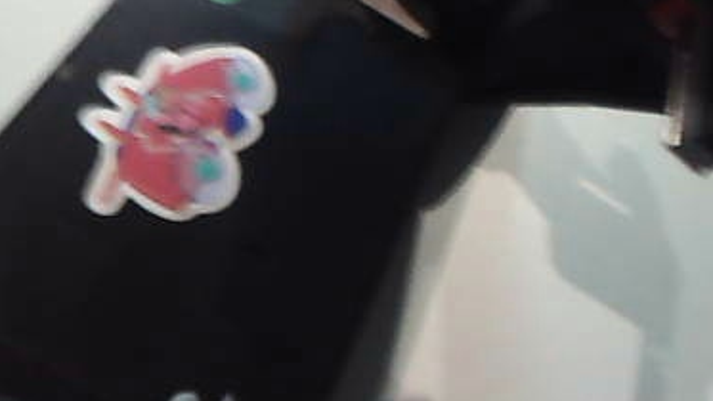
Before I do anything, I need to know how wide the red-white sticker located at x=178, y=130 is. 3.5 centimetres.
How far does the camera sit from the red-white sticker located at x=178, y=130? 17.7 centimetres.
